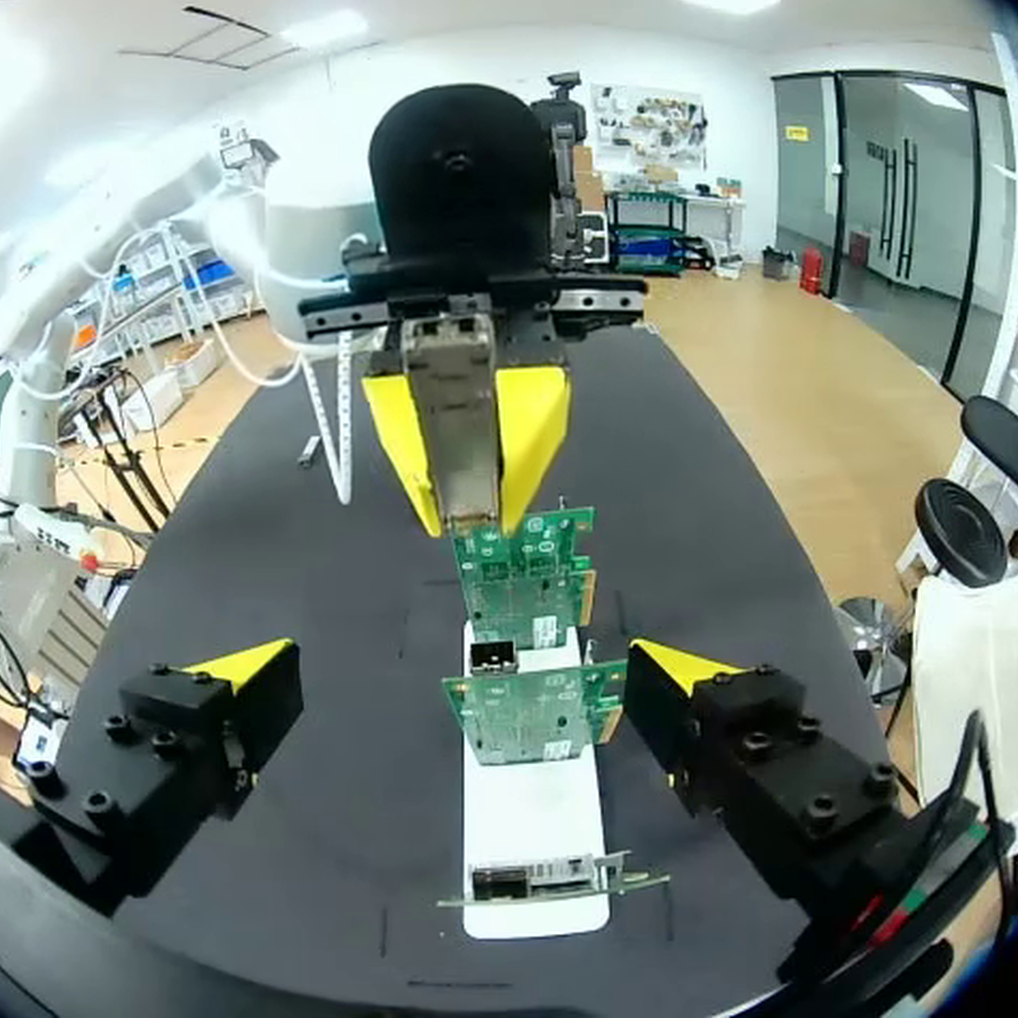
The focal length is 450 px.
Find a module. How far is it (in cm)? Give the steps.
Location: (529, 589)
Opposite edges: (465, 592), (592, 573)
Apparent span = √((592 - 465)² + (592 - 573)²) = 128 px
Actual span ≈ 6.6 cm
Depth = focal length × actual span / apparent span = 450 × 6.6 / 128 = 23.2 cm
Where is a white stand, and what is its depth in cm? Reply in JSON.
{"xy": [529, 813], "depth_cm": 20.5}
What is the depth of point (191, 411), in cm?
251.8
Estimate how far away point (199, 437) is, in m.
2.224
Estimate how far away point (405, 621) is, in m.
0.332
